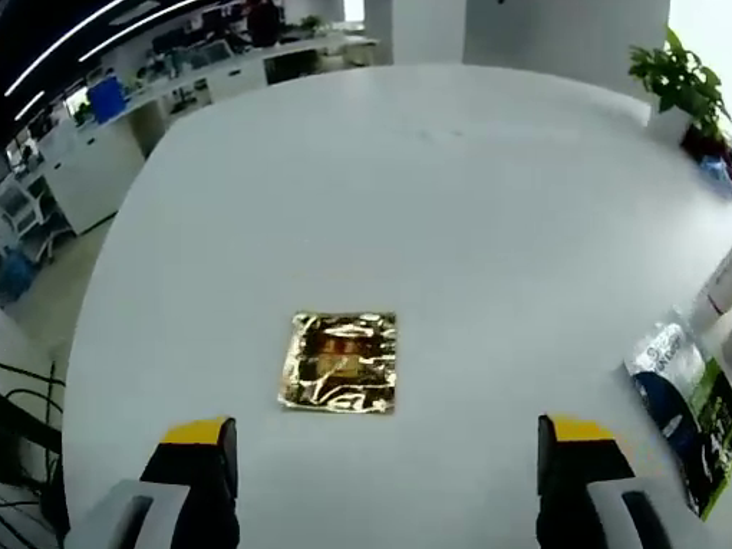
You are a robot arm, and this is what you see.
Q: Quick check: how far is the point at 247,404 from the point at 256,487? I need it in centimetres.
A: 5 centimetres
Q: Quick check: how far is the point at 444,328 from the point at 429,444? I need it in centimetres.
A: 7 centimetres
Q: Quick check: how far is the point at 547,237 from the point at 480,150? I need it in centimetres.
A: 16 centimetres
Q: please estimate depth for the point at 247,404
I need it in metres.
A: 0.15 metres
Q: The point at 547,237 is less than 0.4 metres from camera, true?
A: Yes
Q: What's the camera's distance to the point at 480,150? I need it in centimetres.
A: 33 centimetres
